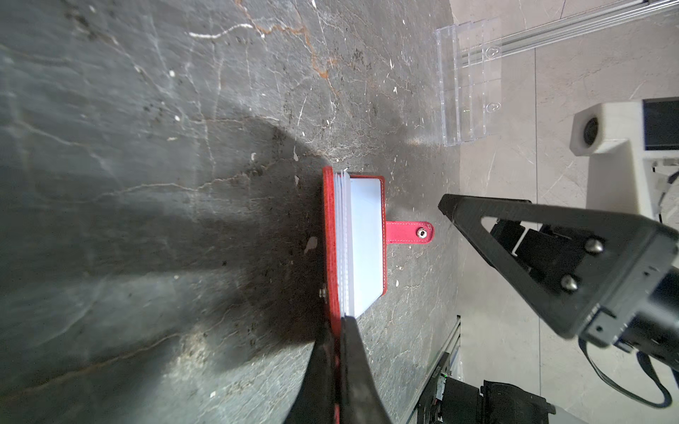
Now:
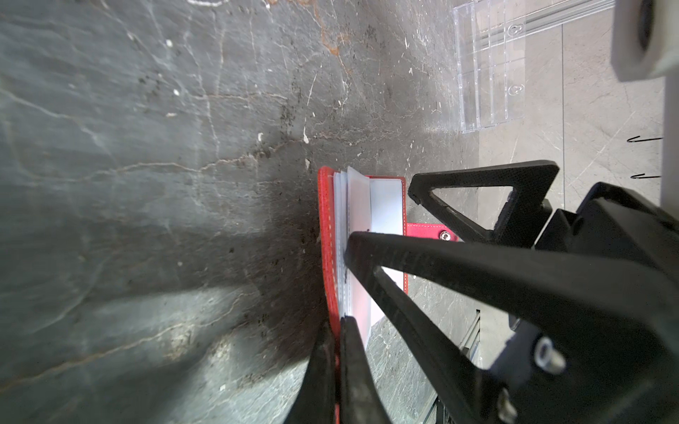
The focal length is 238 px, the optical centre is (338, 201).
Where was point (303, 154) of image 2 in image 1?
[293, 171]
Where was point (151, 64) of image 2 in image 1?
[155, 93]
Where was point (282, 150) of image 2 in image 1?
[273, 168]
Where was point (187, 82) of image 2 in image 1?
[187, 109]
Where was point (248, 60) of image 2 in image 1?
[243, 86]
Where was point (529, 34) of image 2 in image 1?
[505, 56]
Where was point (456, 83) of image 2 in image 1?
[438, 99]
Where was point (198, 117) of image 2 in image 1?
[196, 140]
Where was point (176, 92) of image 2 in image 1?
[177, 118]
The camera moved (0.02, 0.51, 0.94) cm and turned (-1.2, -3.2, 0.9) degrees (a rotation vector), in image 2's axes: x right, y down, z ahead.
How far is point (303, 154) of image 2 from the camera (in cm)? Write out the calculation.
Match in image 1: (293, 171)
Lens distortion: small
Without the rotation = (293, 171) rotated by (1.2, 3.2, -0.9) degrees = (306, 167)
Disparity in y = 167 - 154 = 13 px
Pixels from centre = 167 - 201 = -34 px
Depth = (focal length * move down - pixels from centre * move ahead) / disparity = (238 * 0.51 - (-34) * 0.94) / 13 = (121.38 - (-31.96)) / 13 = 153.34 / 13 = 11.8 cm
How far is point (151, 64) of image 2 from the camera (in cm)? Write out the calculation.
Match in image 1: (155, 93)
Lens distortion: small, but non-square pixels can throw off triangulation
Estimated depth ≈ 7.5 cm
